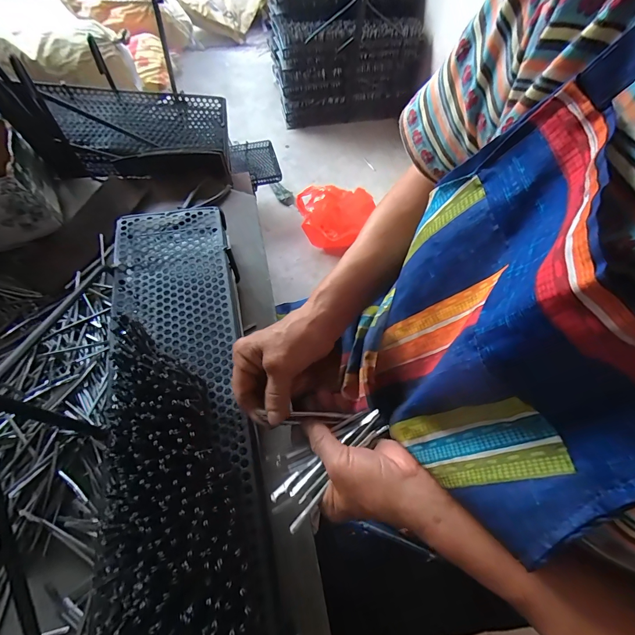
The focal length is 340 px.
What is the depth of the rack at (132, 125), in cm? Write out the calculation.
Edges: (58, 126), (229, 138)
Actual size: about 34.1 cm
Size in the image = sqrt((229 - 58)^2 + (138 - 126)^2) = 171 px
Distance from the camera = focal length * actual size / size in the image = 340 * 34.1 / 171 = 67.8 cm
